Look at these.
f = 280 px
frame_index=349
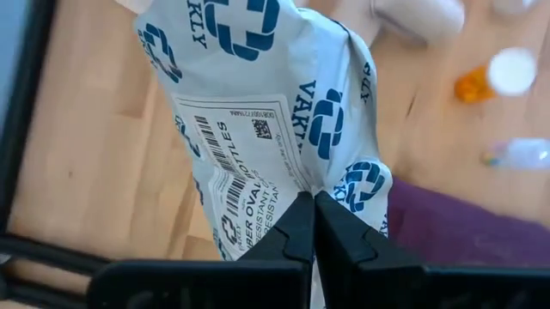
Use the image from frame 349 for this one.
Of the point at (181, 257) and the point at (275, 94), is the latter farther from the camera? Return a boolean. False
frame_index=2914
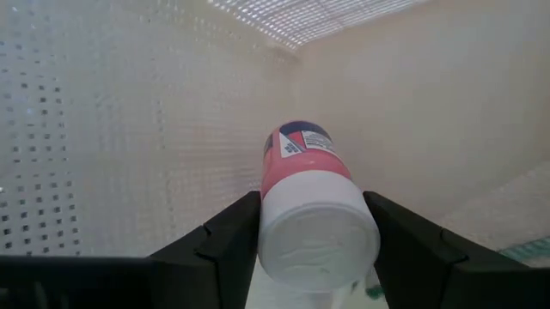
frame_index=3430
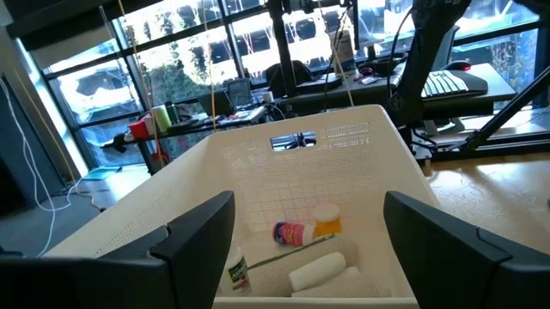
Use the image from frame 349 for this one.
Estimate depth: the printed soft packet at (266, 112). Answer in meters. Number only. 0.106
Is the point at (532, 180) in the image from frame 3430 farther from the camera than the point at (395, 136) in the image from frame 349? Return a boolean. True
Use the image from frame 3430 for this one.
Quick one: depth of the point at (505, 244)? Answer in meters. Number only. 0.063
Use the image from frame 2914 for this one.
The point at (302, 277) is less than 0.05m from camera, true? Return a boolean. False
